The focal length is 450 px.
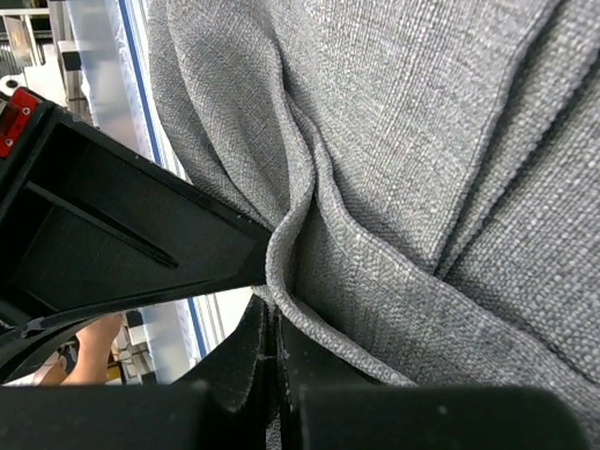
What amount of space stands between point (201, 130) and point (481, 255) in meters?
0.10

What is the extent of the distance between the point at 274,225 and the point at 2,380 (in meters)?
0.12

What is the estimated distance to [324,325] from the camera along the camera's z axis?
118 mm

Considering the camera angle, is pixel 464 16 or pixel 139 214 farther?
pixel 139 214

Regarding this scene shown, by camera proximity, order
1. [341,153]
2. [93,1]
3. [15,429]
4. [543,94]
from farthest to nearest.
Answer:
[93,1] → [341,153] → [543,94] → [15,429]

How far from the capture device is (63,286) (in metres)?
0.14

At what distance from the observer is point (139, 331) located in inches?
29.88

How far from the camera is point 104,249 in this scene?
136 mm

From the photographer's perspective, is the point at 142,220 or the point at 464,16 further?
the point at 142,220

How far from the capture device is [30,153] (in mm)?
128

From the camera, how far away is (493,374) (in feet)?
0.29

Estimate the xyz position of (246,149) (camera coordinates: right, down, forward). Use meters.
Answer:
(-0.017, -0.024, 0.144)

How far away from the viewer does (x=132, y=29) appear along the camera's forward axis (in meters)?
0.32

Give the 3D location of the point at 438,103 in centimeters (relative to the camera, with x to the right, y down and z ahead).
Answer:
(2.6, -2.3, 8.7)

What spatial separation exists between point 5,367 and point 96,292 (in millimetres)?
56

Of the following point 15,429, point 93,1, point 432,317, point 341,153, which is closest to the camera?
point 15,429

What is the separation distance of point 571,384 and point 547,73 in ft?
0.16

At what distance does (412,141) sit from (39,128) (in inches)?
4.06

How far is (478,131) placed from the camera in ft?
0.26

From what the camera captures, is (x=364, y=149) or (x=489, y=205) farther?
(x=364, y=149)

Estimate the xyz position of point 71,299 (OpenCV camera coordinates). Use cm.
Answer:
(-7.1, 2.3, 13.5)

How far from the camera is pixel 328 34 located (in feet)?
0.37

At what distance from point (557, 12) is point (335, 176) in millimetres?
66
